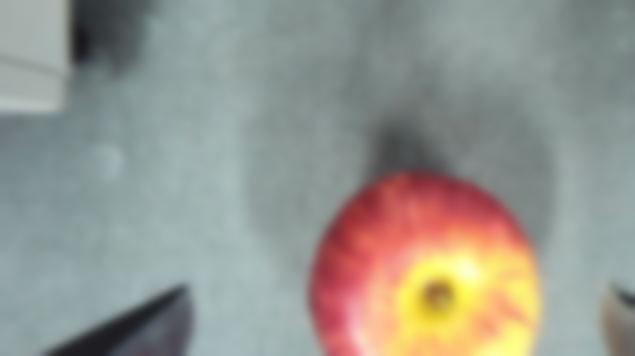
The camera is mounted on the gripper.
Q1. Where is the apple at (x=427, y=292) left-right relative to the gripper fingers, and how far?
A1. 0.7 centimetres right

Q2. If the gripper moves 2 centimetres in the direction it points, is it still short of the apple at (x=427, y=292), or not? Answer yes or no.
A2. yes

